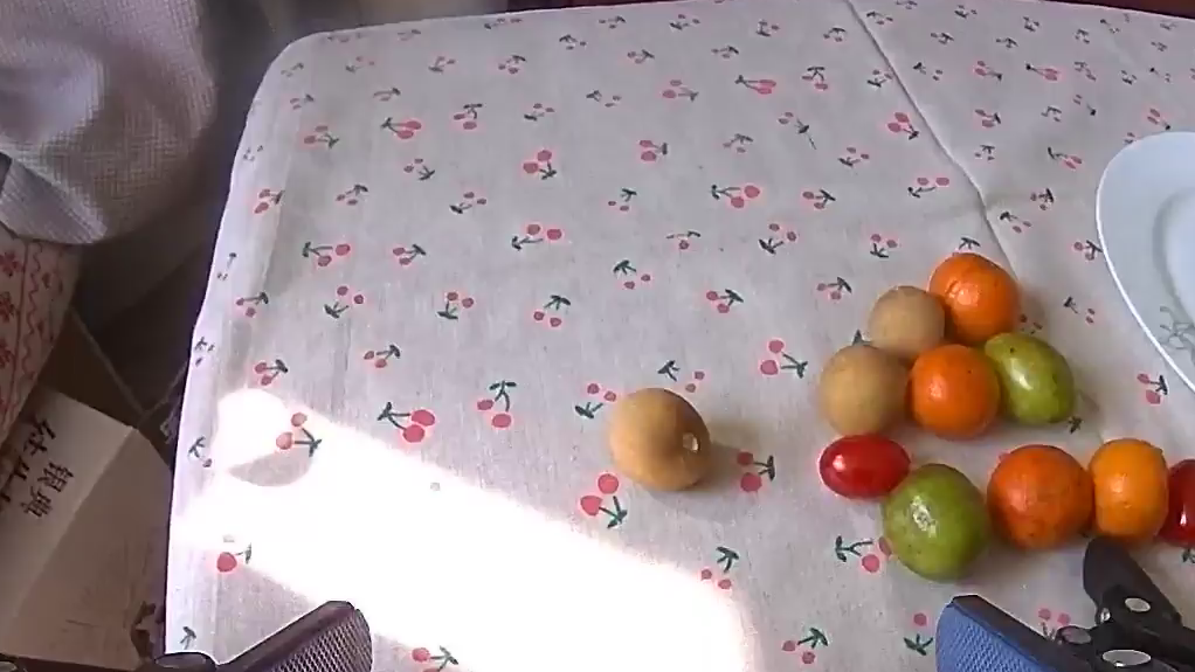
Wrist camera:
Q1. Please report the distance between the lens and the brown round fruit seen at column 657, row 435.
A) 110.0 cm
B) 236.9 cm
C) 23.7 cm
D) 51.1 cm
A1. C) 23.7 cm

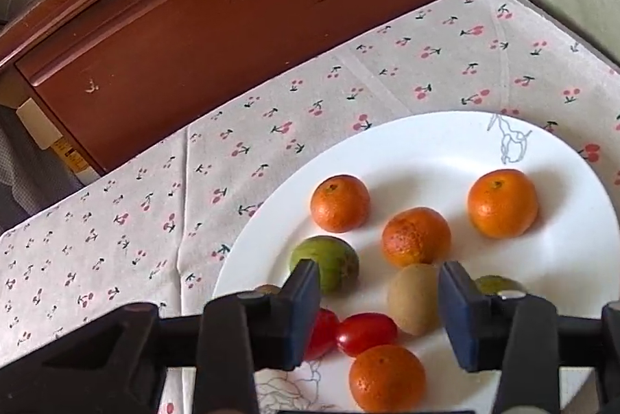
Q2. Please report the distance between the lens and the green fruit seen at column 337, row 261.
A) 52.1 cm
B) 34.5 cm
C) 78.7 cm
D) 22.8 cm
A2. D) 22.8 cm

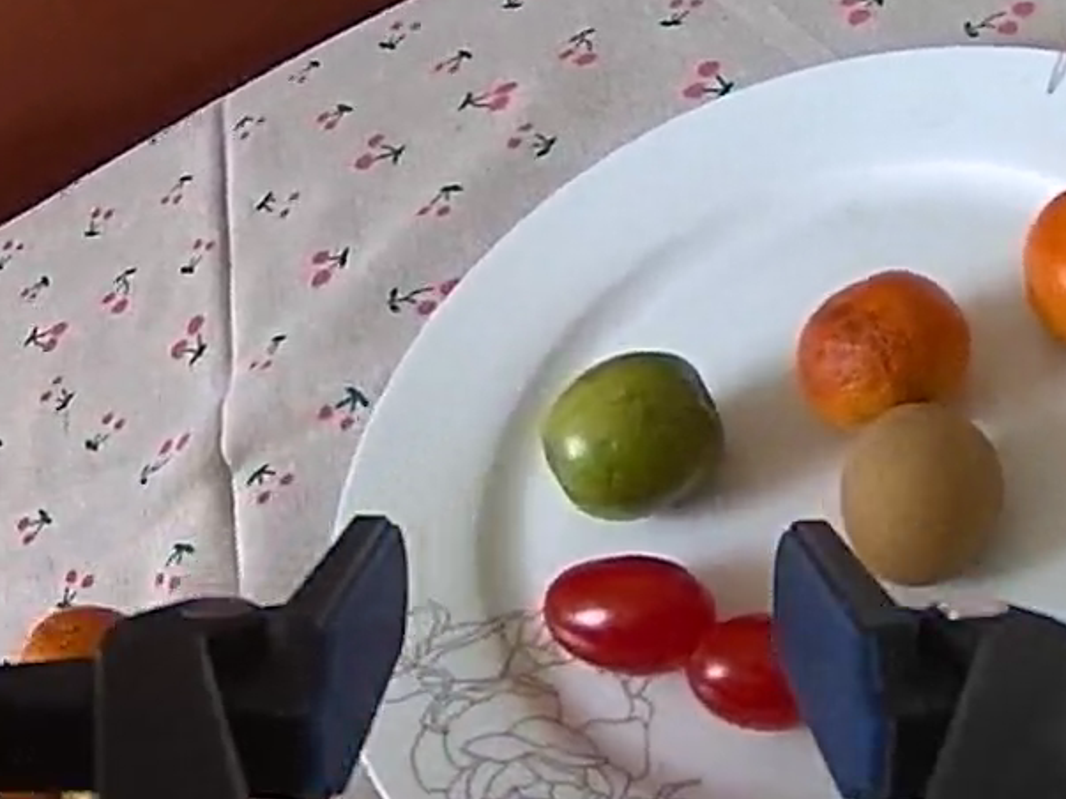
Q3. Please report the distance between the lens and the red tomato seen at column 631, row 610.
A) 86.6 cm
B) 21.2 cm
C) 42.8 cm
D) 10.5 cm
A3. B) 21.2 cm

